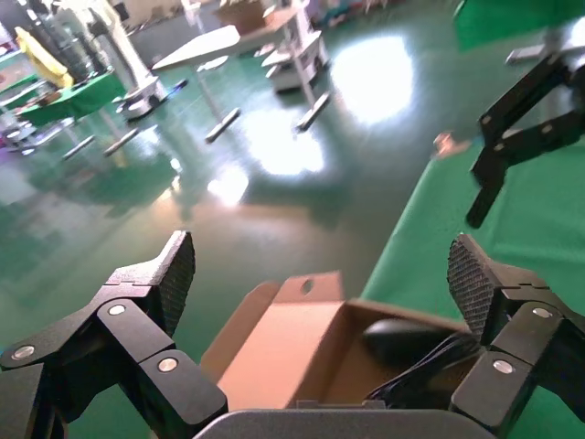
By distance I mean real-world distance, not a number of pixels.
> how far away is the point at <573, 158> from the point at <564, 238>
About 18.9 centimeters
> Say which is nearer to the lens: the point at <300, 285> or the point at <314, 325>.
The point at <314, 325>
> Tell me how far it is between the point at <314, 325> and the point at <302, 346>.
About 3.4 centimeters
